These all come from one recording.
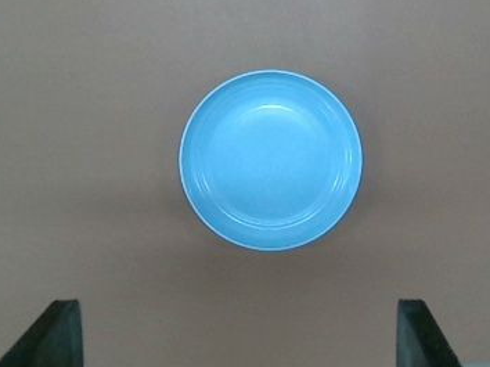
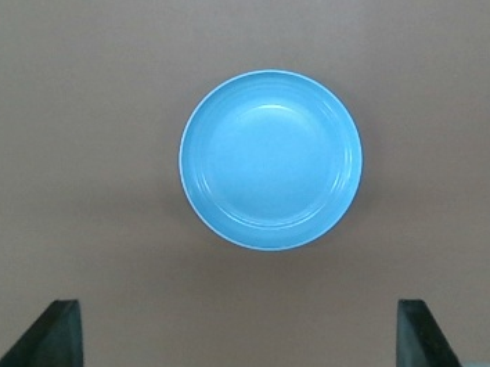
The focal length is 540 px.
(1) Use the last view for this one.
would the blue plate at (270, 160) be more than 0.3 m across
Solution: no
